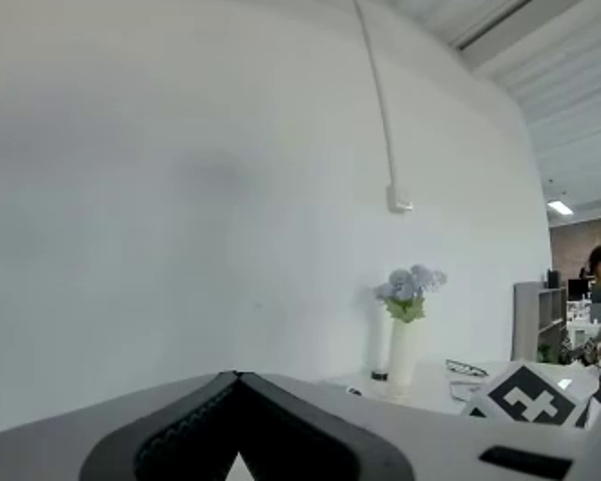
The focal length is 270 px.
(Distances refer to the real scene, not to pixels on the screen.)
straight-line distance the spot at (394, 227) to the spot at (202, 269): 67.7 cm
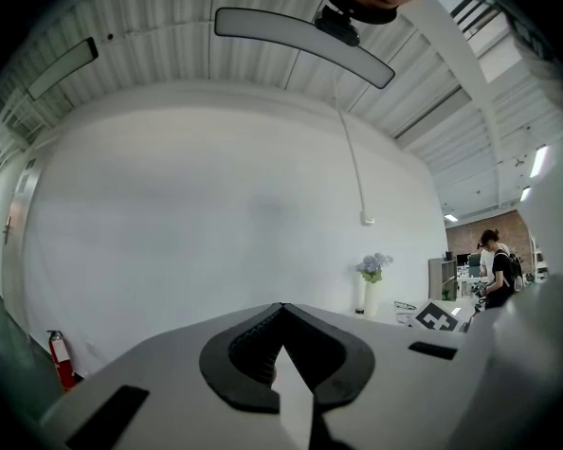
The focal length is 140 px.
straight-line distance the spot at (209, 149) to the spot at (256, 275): 73.8 cm
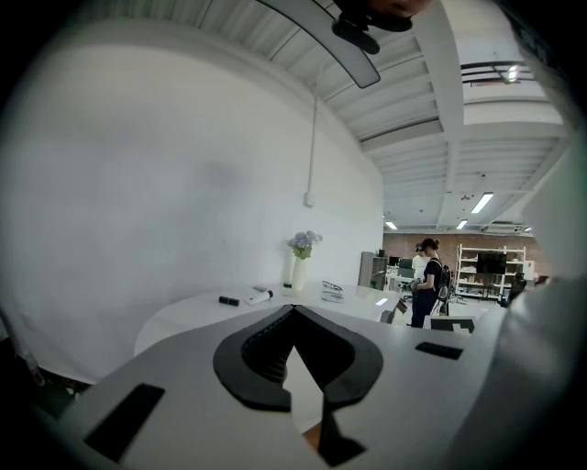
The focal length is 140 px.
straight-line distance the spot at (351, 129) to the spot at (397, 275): 484.5 cm
